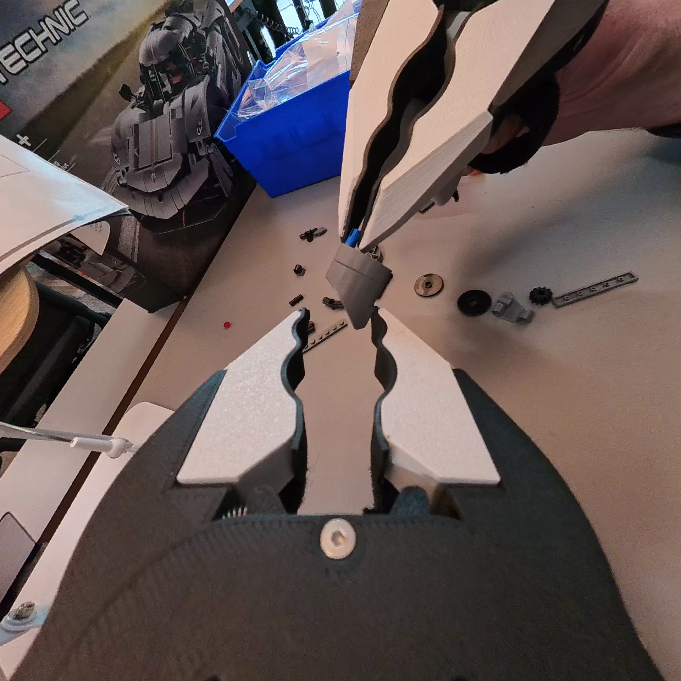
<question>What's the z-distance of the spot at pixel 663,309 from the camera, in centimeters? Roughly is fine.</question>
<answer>17 cm.</answer>
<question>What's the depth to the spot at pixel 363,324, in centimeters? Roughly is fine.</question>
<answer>13 cm.</answer>
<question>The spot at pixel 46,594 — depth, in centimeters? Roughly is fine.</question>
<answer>25 cm.</answer>
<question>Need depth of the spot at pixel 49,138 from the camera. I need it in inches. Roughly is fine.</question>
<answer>11 in.</answer>
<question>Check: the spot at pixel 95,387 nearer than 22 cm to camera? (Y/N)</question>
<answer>N.</answer>
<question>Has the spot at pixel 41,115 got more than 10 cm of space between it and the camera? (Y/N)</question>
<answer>Y.</answer>
